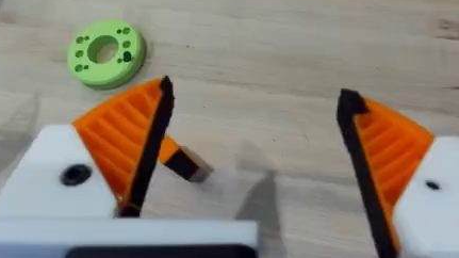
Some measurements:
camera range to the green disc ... 18.6in
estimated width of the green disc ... 3.4in
